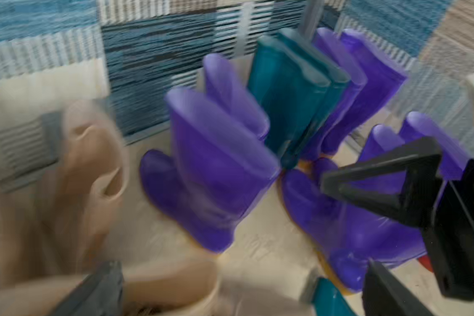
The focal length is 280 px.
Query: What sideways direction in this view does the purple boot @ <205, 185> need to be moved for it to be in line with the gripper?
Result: Right
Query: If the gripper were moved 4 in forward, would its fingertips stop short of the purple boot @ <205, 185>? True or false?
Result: True
